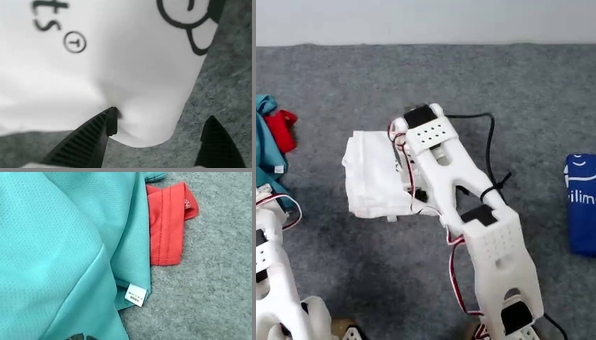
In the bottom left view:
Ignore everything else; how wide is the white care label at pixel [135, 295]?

0.5 inches.

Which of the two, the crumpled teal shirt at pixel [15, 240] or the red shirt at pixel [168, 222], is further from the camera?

The red shirt.

